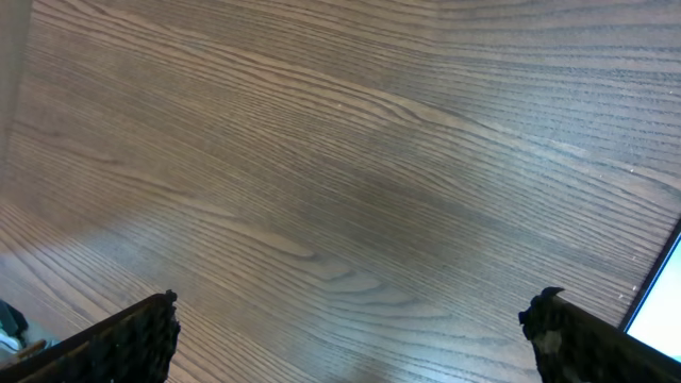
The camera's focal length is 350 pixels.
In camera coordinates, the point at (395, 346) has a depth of 0.32 metres.
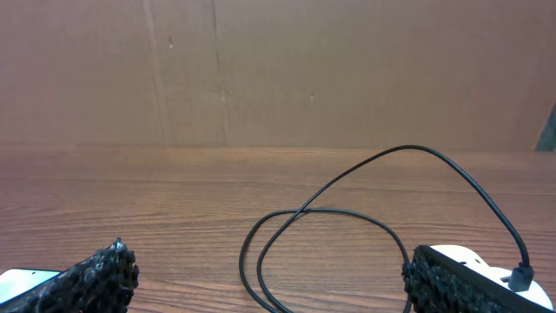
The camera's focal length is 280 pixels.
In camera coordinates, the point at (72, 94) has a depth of 0.65 metres.
